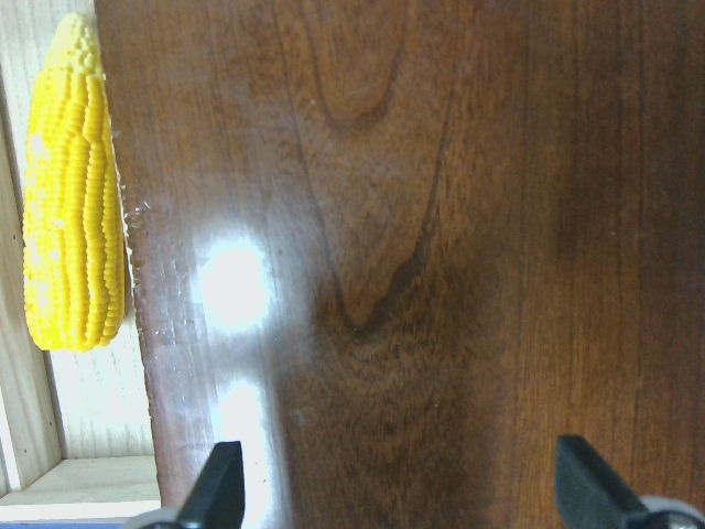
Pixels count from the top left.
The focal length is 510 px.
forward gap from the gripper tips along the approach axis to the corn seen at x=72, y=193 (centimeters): 11
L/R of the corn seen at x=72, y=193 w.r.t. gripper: left
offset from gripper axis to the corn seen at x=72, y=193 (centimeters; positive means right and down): (-16, -8)
